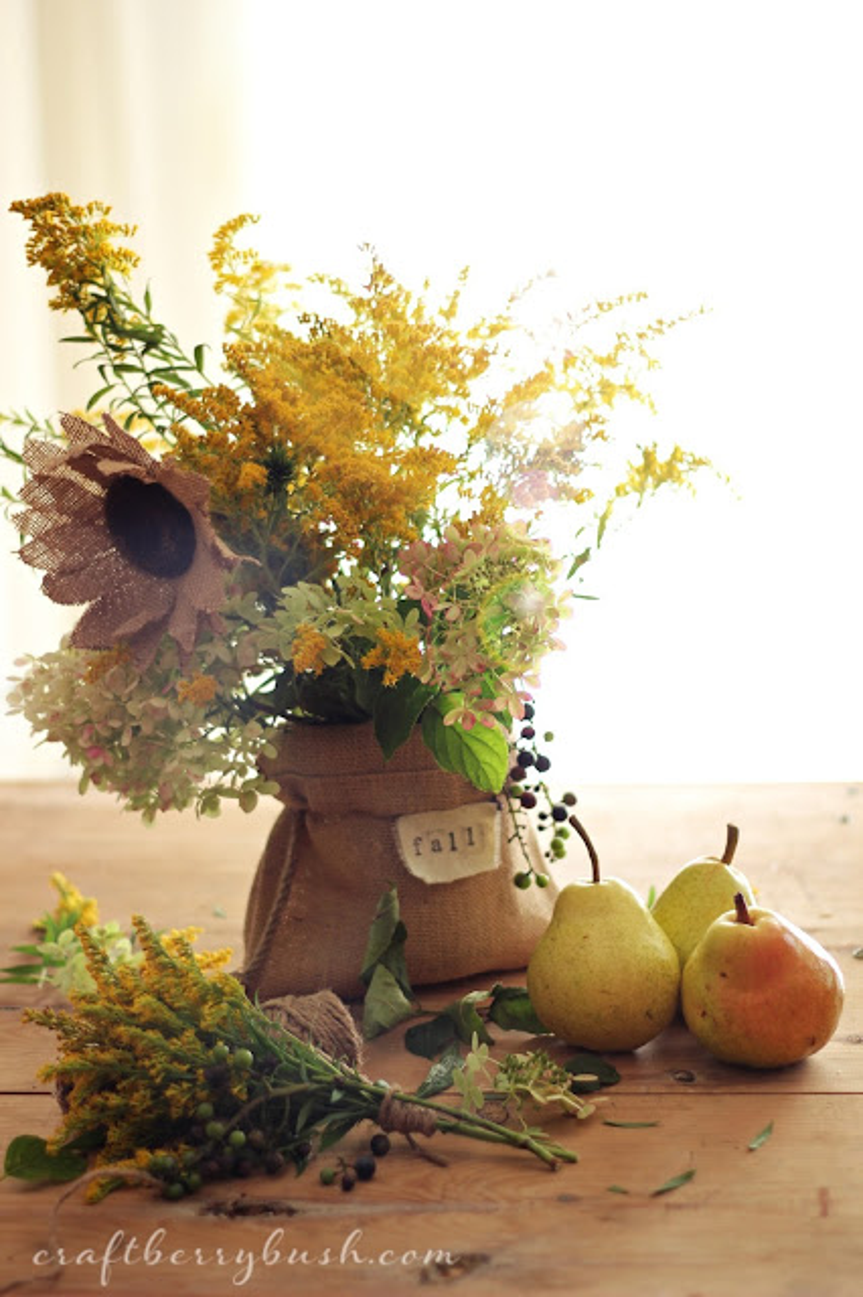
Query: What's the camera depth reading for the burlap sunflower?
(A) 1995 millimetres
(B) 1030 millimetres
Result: B
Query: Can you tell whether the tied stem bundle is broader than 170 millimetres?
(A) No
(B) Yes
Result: A
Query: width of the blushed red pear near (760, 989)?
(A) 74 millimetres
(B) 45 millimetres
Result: A
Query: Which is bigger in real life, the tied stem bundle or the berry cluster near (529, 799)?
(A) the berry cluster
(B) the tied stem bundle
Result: B
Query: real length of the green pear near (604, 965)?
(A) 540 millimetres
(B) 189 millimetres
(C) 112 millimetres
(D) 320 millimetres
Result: C
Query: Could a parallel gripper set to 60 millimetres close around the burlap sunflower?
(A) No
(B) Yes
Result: A
